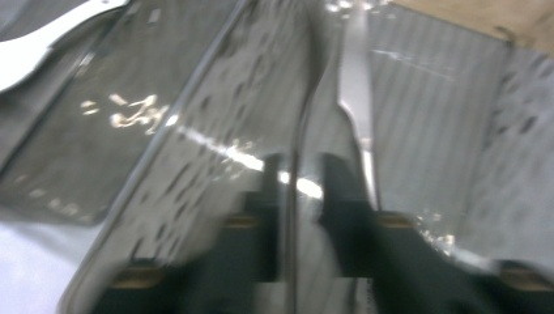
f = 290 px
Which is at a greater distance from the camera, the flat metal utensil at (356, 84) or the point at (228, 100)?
flat metal utensil at (356, 84)
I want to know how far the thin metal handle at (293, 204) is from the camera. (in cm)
17.3
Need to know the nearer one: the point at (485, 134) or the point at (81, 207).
point at (81, 207)
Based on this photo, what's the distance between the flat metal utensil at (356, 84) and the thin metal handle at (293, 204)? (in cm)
9.2
